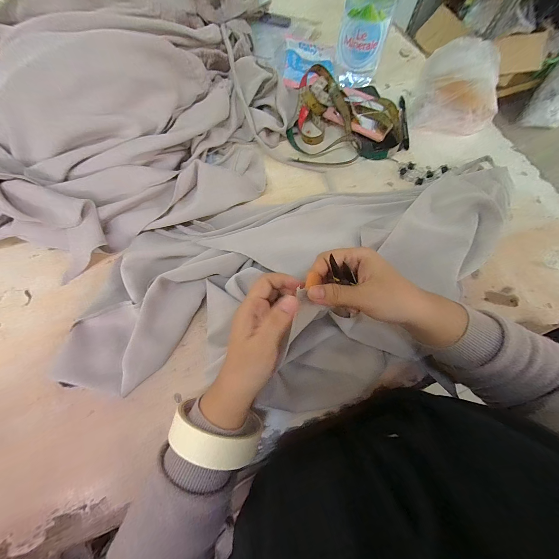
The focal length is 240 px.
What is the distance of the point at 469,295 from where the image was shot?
0.335m

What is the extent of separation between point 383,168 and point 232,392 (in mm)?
417

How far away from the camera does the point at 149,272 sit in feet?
1.050

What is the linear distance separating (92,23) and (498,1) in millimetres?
1536

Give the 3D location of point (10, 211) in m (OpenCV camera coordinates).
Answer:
(-0.350, -0.089, 0.311)

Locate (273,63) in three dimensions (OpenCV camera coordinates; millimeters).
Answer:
(-12, -450, 499)

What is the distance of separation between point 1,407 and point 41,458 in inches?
3.28

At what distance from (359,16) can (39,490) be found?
30.50 inches

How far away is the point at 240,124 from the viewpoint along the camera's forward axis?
427 mm

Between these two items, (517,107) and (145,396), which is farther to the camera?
(517,107)

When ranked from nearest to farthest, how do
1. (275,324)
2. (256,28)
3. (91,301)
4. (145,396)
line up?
1. (275,324)
2. (145,396)
3. (91,301)
4. (256,28)

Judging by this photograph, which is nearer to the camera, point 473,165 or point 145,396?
point 145,396

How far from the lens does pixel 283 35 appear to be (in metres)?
0.520

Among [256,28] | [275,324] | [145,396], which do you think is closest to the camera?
[275,324]

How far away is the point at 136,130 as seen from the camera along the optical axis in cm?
36.2

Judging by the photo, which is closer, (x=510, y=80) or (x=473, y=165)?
(x=473, y=165)

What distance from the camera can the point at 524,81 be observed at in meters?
1.314

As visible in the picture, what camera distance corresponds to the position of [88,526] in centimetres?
25.1

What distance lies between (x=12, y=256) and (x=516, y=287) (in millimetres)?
734

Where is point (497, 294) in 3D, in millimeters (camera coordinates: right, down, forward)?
(306, 21, 336)

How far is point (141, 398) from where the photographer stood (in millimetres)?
296

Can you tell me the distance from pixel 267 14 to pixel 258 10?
2.7 cm

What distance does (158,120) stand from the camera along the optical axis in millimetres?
377
